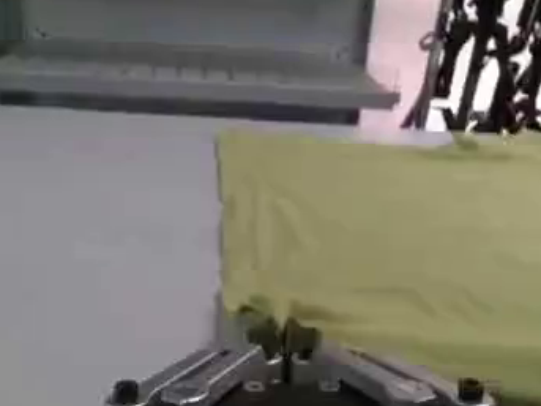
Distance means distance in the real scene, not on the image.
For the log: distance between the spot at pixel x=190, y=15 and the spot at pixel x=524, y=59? It's about 851 mm.
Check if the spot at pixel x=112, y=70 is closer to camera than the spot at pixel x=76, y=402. nope
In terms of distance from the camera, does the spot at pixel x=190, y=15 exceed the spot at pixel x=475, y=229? yep
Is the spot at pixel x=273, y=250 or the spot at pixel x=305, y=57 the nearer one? The spot at pixel x=273, y=250 is in front.
